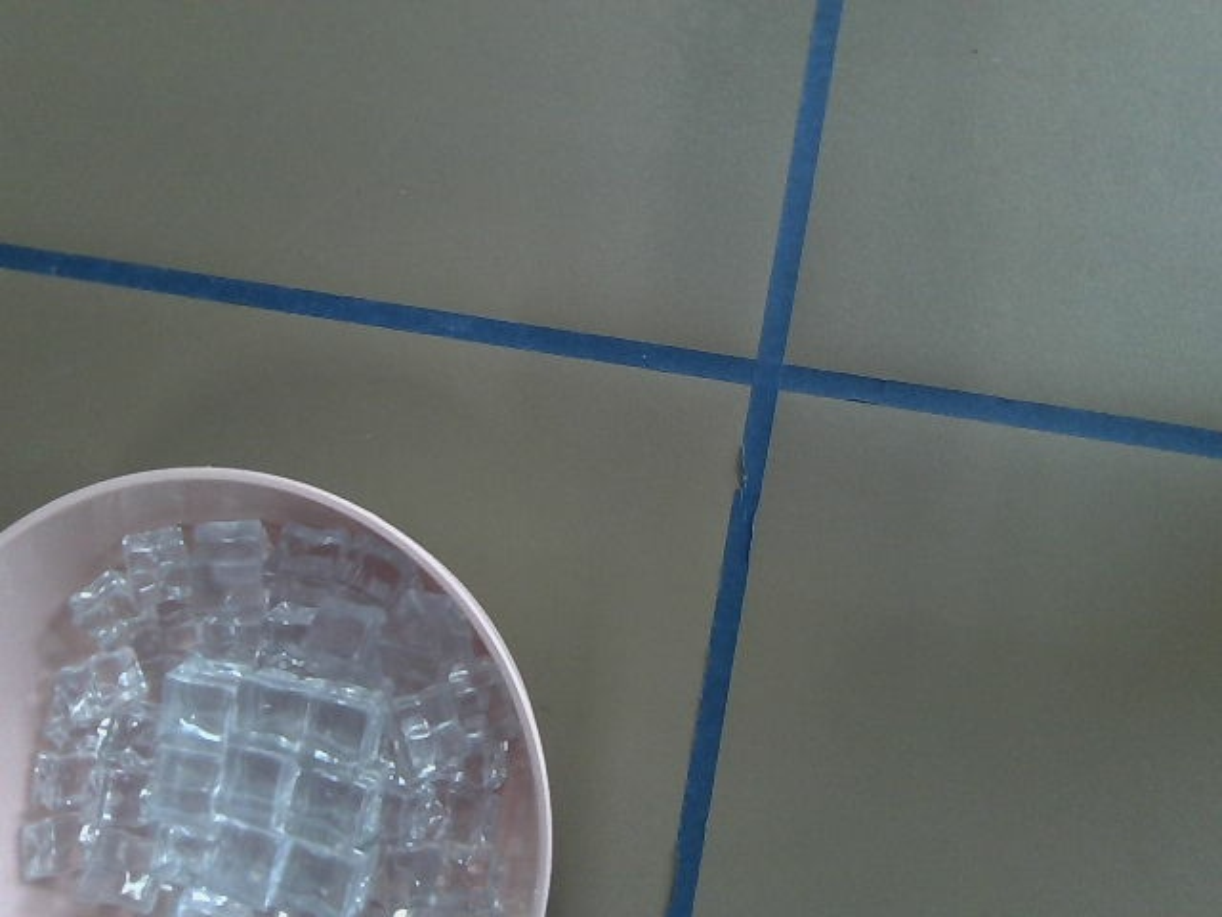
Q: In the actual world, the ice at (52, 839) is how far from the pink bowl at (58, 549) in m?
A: 0.105
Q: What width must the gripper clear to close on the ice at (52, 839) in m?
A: 0.021
